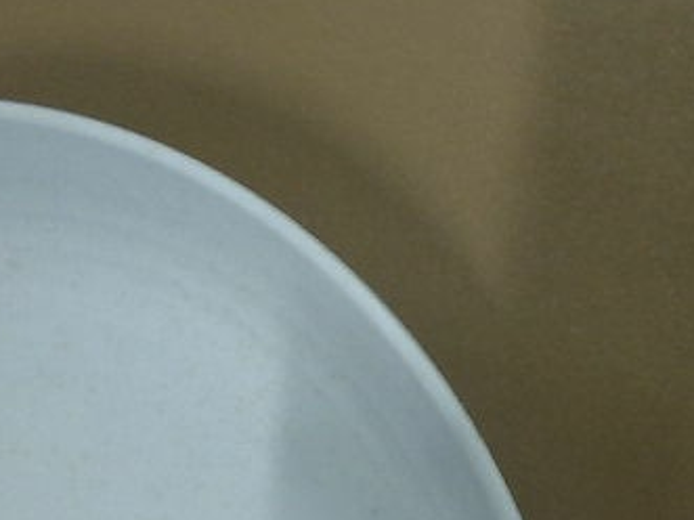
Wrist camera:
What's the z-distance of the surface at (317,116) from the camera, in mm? 180 millimeters
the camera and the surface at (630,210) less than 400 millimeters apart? Yes
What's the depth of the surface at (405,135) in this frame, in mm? 175 millimeters
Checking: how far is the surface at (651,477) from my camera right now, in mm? 161 millimeters
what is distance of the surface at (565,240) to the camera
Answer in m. 0.17 meters
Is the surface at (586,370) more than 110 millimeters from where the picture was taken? Yes
